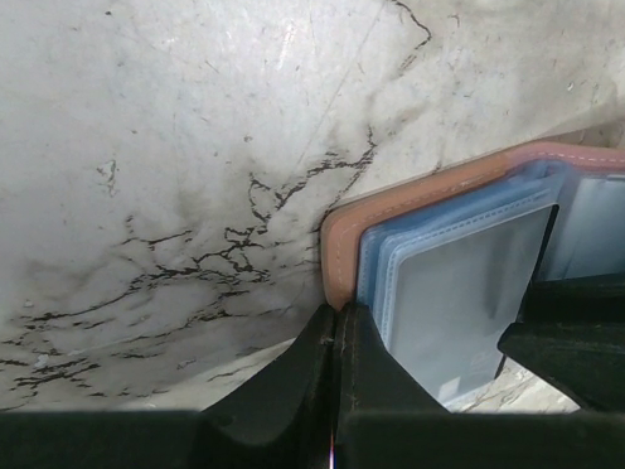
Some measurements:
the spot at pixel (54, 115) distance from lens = 8.8 cm.
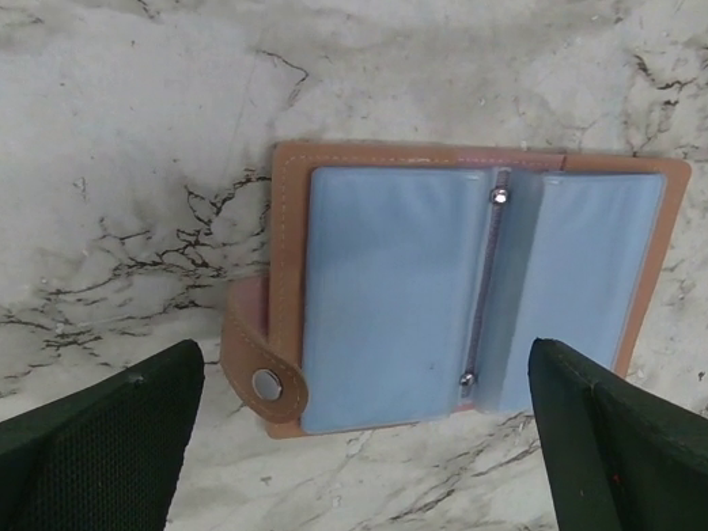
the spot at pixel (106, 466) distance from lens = 10.0 cm.
